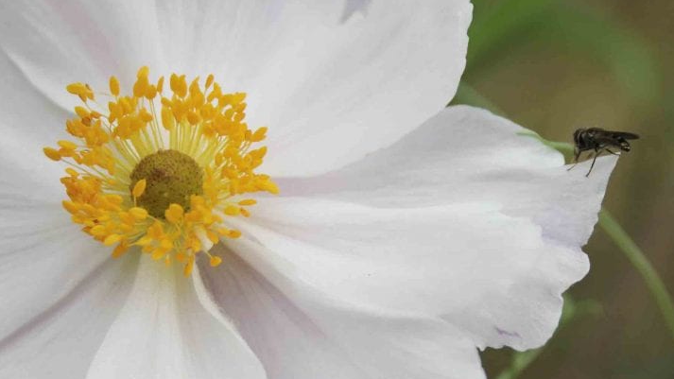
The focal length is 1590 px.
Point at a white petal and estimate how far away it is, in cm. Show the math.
Position in the image: (494, 179)
Endpoints: (385, 149), (588, 266)
Apparent size = √((588 - 385)² + (266 - 149)²) = 234 px
Real size ≈ 1.9 cm
Distance = focal length · real size / apparent size = 1590 · 1.9 / 234 = 12.9 cm
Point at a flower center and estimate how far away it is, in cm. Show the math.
Position in the image: (161, 166)
Endpoints: (44, 152), (258, 166)
Apparent size = √((258 - 44)² + (166 - 152)²) = 214 px
Real size ≈ 1.8 cm
Distance = focal length · real size / apparent size = 1590 · 1.8 / 214 = 13.4 cm
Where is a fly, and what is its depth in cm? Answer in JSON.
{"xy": [600, 143], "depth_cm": 13.6}
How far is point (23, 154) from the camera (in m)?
0.133
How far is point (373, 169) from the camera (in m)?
0.136
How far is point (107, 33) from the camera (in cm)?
13.6
